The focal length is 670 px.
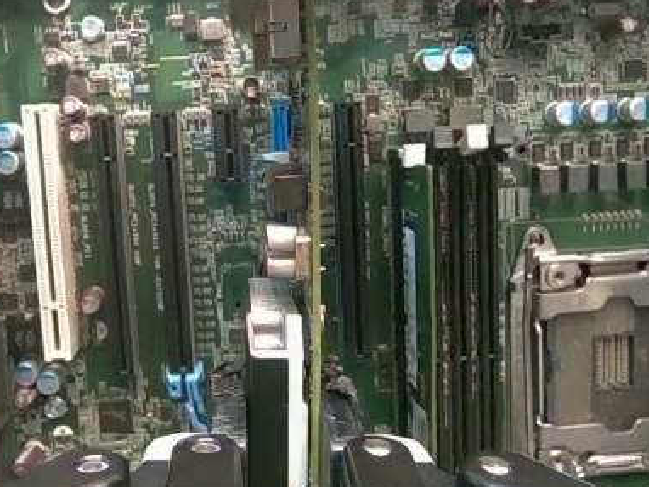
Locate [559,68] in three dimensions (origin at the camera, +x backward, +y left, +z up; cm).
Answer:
(-24.0, -8.2, 6.2)

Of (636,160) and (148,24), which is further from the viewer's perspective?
(636,160)

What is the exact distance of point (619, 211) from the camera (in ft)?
0.829

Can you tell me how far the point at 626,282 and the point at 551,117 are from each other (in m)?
0.066

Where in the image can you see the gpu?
[279, 350]

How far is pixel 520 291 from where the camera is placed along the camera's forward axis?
24.9 centimetres

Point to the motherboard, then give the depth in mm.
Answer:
(505,31), 234 mm

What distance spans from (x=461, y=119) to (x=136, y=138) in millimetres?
113

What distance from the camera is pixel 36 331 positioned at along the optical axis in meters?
0.226

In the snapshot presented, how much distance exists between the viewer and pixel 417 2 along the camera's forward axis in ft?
0.750

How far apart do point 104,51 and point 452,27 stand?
0.120m

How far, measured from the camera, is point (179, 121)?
0.218 meters

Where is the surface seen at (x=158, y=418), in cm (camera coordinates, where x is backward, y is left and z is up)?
(-24.1, 6.0, -6.3)

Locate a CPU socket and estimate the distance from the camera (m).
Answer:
[605,360], 0.261 m

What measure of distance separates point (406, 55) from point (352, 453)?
15.8cm

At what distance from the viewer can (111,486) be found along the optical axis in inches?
3.69

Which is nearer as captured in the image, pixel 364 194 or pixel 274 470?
pixel 274 470

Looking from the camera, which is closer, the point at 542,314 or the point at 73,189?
the point at 73,189

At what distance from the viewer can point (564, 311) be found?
0.821 feet

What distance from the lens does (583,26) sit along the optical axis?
23.9 centimetres
